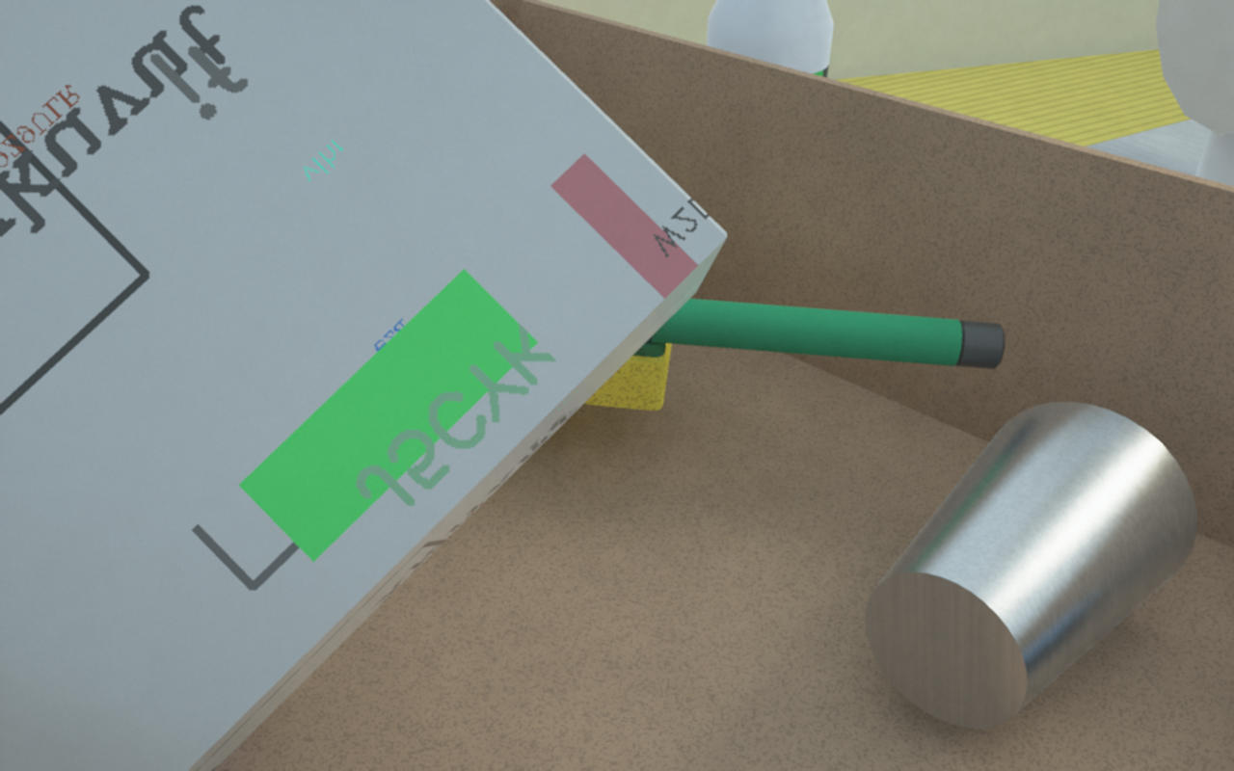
Q: depth of the marker seen at (835, 333)
In cm, please.
A: 37.0 centimeters
Q: Of the two, point (785, 39) and point (683, 259), which one is farther back?
A: point (785, 39)
Q: Which is at a greater distance from the camera, point (821, 386) or point (1155, 611)?
A: point (821, 386)
